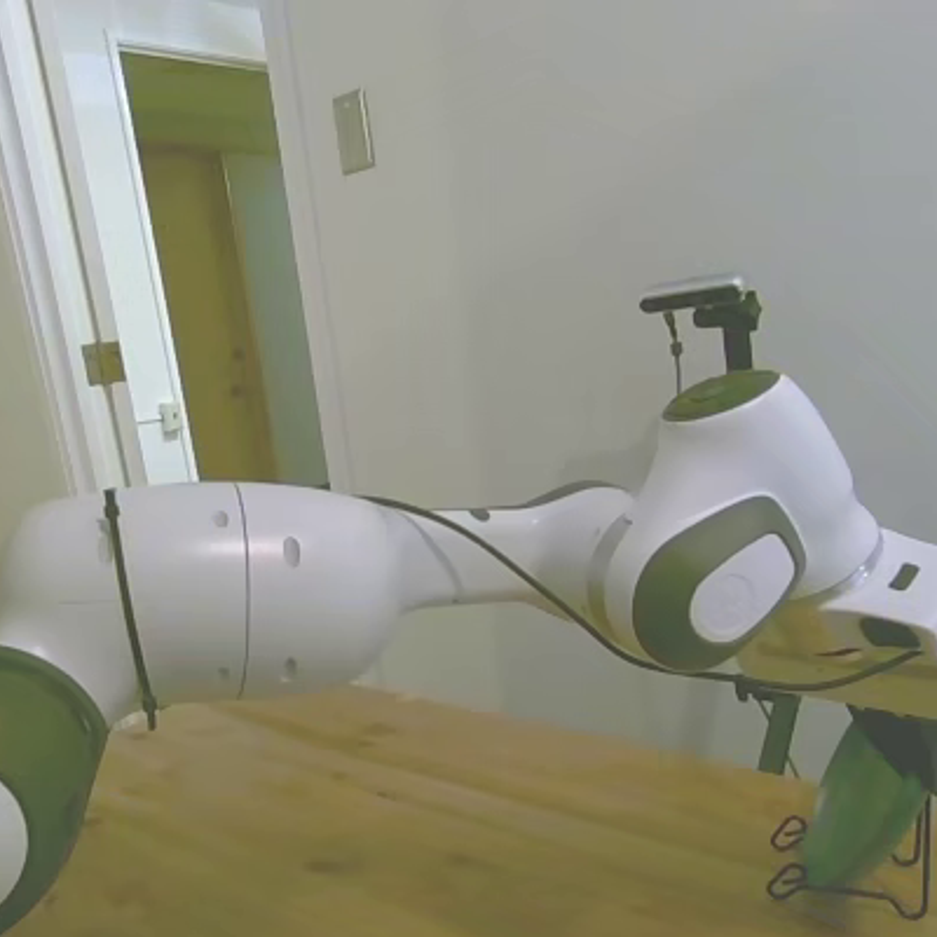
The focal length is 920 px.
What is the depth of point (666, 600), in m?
0.49
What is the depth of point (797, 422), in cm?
50.2
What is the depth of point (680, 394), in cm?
53.6
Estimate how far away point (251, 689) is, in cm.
42.7
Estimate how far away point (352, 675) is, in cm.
45.2
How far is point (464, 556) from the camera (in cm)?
57.0
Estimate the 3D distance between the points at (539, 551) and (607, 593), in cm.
8.1
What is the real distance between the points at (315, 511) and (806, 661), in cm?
38.1
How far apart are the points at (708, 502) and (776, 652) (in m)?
0.20
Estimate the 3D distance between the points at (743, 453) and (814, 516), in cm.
5.9
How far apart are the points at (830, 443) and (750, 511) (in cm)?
7.1
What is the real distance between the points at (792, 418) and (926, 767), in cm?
28.7
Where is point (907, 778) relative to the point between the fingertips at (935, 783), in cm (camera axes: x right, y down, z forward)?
-2.0, -0.3, -0.1
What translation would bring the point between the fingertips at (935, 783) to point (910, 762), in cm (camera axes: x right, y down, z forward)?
-2.2, -1.7, -0.8
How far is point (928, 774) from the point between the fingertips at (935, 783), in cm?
3.1
